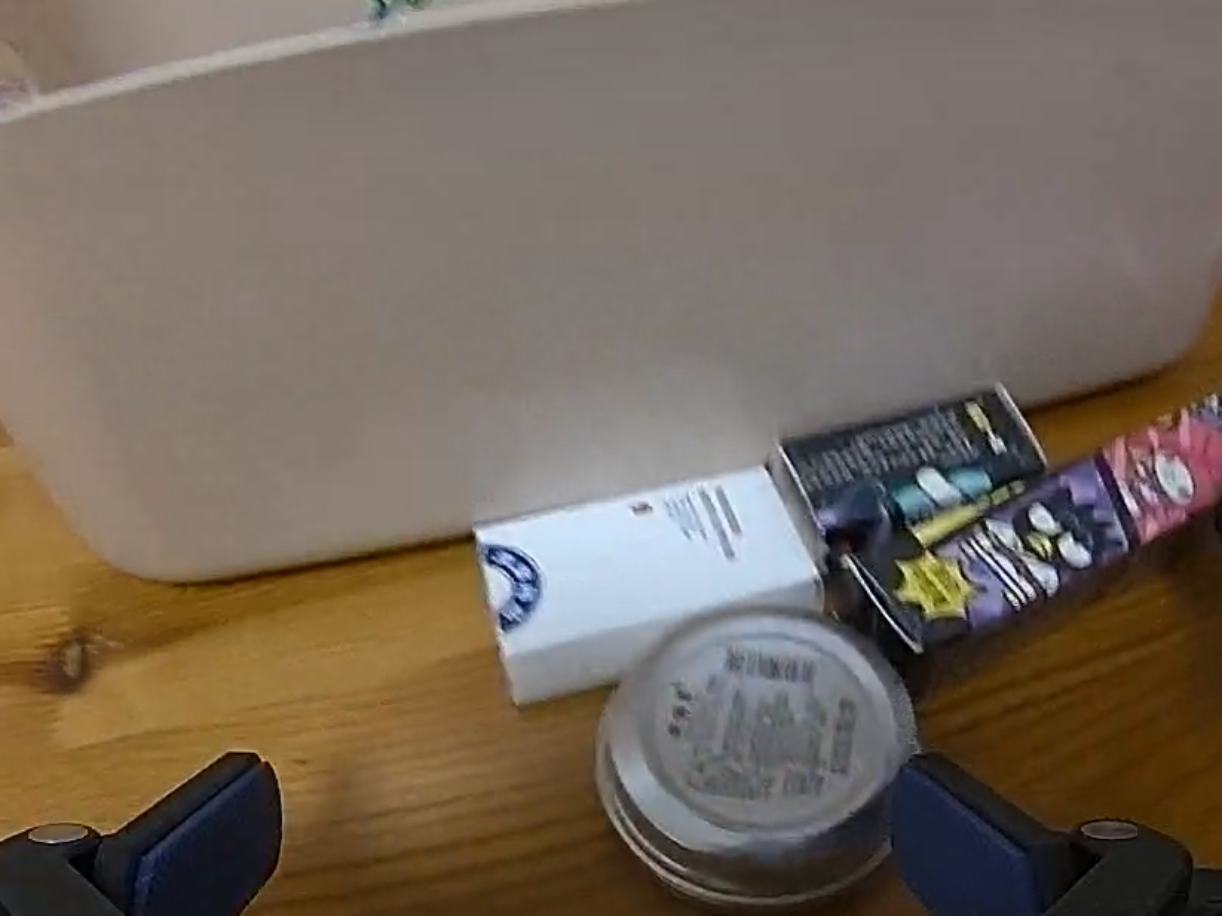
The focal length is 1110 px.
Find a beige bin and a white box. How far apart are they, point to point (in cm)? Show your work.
Beige bin: at (752, 131), depth ≈ 15.4 cm
White box: at (587, 587), depth ≈ 20.3 cm
Gap across the image ≈ 7.3 cm
Depth gap = 20.3 − 15.4 = 4.9 cm
Straight-line distance = √(gap across the image² + depth gap²) = √(7.3² + 4.9²) = 8.8 cm
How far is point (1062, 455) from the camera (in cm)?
23.6
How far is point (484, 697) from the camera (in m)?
0.206
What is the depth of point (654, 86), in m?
0.144
